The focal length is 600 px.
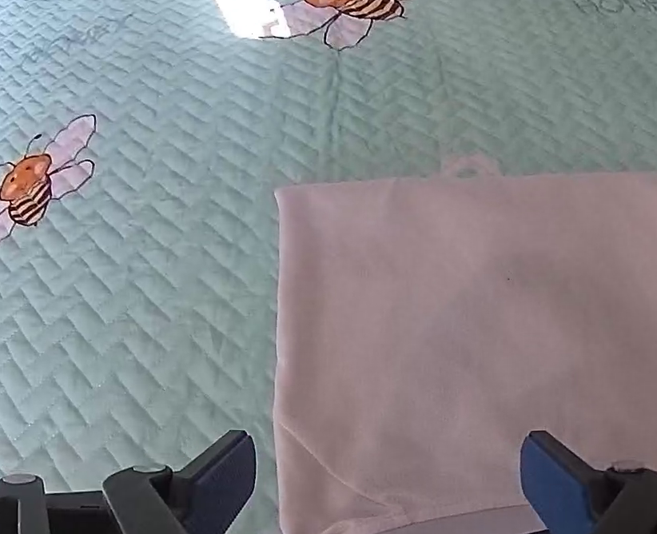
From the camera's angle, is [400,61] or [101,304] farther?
[400,61]

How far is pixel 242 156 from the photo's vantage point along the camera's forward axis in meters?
0.390

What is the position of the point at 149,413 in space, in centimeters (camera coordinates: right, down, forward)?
(-9.2, 7.3, 28.5)

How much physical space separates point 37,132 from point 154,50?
12.6 centimetres

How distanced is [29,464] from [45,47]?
0.446 m

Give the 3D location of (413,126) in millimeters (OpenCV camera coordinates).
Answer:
(57, -96, 394)

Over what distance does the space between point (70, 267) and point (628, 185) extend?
351 millimetres

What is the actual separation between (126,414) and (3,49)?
496 mm

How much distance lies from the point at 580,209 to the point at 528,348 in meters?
0.101

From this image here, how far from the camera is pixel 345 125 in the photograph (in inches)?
15.77

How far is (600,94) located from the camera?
402 millimetres

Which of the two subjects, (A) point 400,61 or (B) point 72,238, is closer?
(B) point 72,238

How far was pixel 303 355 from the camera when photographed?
10.86 inches

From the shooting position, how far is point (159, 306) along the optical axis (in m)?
0.324

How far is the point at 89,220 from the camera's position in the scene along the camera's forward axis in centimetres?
37.4

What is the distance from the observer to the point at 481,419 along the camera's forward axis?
0.252 meters

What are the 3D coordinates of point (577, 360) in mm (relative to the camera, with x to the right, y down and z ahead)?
(119, 45, 264)

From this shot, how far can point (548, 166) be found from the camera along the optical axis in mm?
363

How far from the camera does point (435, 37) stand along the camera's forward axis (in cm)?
45.8

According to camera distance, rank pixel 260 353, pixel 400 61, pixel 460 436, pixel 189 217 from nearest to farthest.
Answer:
pixel 460 436
pixel 260 353
pixel 189 217
pixel 400 61

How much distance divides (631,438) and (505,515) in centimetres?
7.3

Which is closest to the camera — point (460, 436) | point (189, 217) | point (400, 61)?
point (460, 436)

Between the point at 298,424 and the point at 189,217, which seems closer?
the point at 298,424
